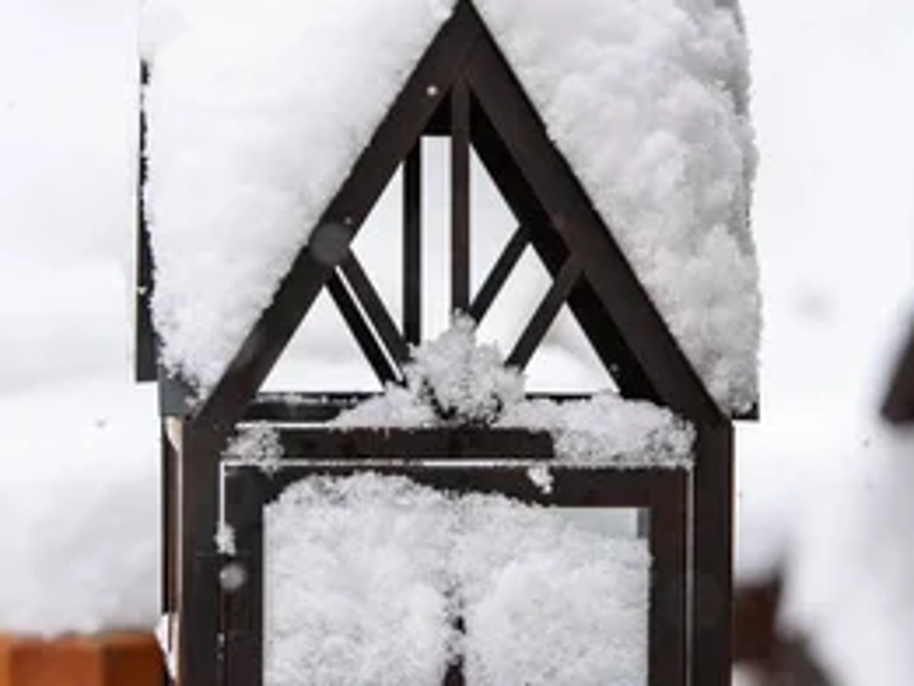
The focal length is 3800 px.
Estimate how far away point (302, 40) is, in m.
1.035
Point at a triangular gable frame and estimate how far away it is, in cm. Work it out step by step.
Pixel: (527, 197)
Endpoints: (323, 211), (632, 267)
Size in pixels = sqrt((632 - 323)^2 + (267 - 211)^2) = 314 px
Actual size ≈ 8.6 cm
Depth = focal length * actual size / size in pixels = 3800 * 8.6 / 314 = 104.1 cm
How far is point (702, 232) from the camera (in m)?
1.051
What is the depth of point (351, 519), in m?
1.049
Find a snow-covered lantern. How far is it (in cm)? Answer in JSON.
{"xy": [457, 316], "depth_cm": 106.0}
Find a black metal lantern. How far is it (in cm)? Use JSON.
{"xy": [464, 523], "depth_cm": 104.9}
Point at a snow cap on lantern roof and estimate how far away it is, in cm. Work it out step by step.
Pixel: (376, 1)
Endpoints: (152, 8), (747, 71)
Size in pixels = sqrt((747 - 152)^2 + (71 - 8)^2) = 598 px
Actual size ≈ 16.5 cm
Depth = focal length * actual size / size in pixels = 3800 * 16.5 / 598 = 104.8 cm
